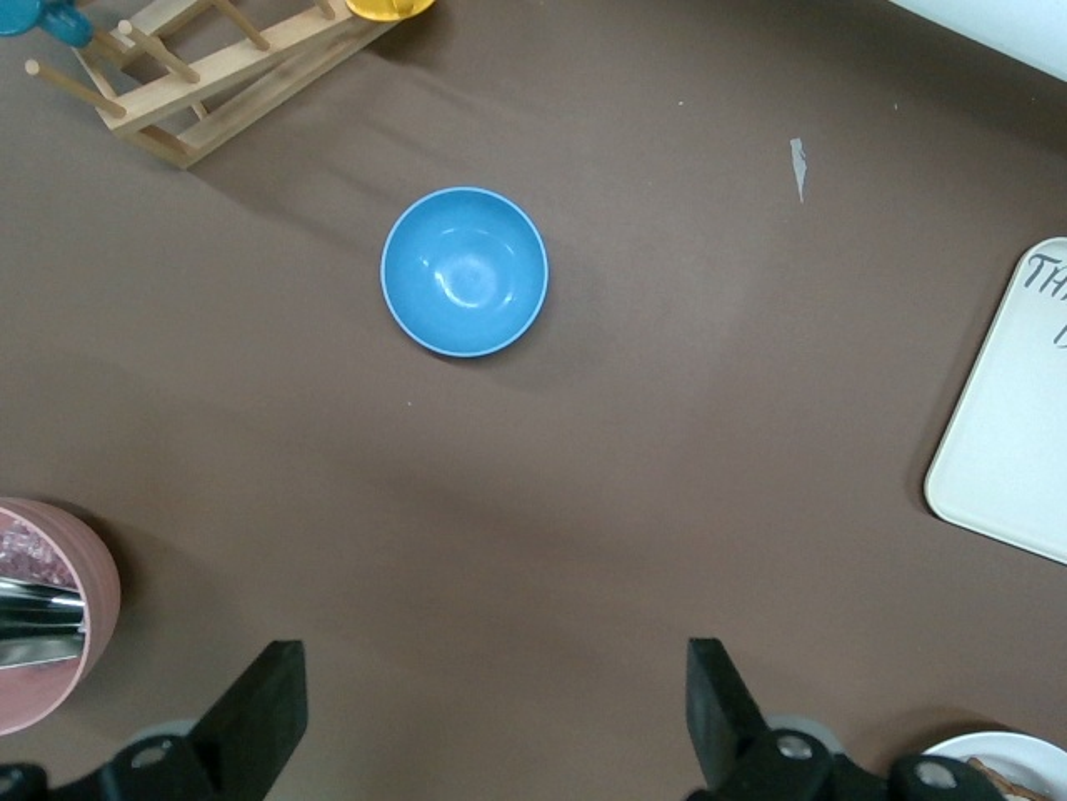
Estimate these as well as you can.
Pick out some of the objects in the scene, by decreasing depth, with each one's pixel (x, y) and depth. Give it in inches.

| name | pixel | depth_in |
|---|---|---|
| white plate | [1032, 763] | 22.9 |
| white tray | [999, 469] | 22.7 |
| wooden rack | [184, 115] | 21.8 |
| blue bowl | [465, 269] | 21.8 |
| metal utensil | [32, 648] | 21.7 |
| metal utensil | [14, 593] | 21.6 |
| pink cup | [29, 695] | 21.4 |

